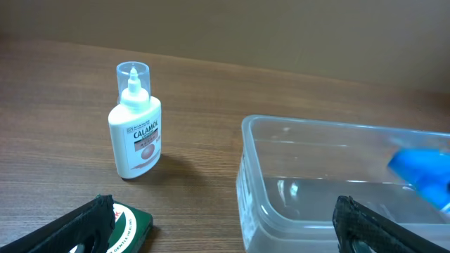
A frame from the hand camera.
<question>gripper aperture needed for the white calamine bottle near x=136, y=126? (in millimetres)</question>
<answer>approx. 56 millimetres</answer>
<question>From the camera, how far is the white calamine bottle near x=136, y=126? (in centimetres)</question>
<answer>approx. 23.3 centimetres</answer>
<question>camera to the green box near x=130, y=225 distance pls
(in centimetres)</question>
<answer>approx. 21.1 centimetres</answer>
